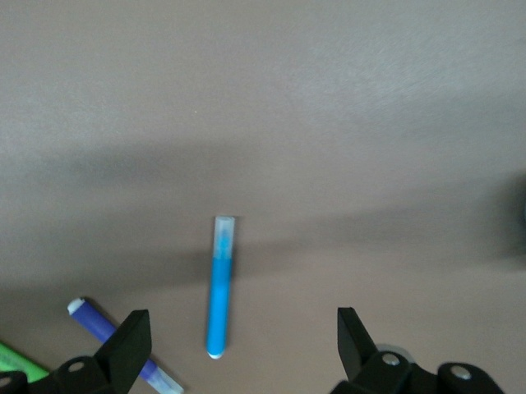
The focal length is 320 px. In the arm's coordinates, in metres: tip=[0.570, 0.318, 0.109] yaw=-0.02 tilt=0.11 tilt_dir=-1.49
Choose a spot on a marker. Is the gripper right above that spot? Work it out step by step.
Marker: pixel (220, 295)
Where the gripper would land: (249, 239)
Offset right in the image: about -0.025 m
Offset up in the image: about -0.048 m
Image right, in the arm's axes = (cos(yaw), sin(yaw)) = (cos(-0.02), sin(-0.02)) = (1.000, -0.020)
Image up, in the arm's axes = (-sin(yaw), cos(yaw)) = (0.020, 1.000)
Move = offset right * image right + offset up * image up = -0.025 * (1.000, -0.020) + (-0.048) * (0.020, 1.000) = (-0.026, -0.048) m
New position = tip + move = (0.570, 0.318) + (-0.026, -0.048) = (0.544, 0.270) m
Length of the move = sqrt((-0.026)^2 + (-0.048)^2) = 0.055 m
Lined up (within 0.02 m)? 0.055 >= 0.02, so no
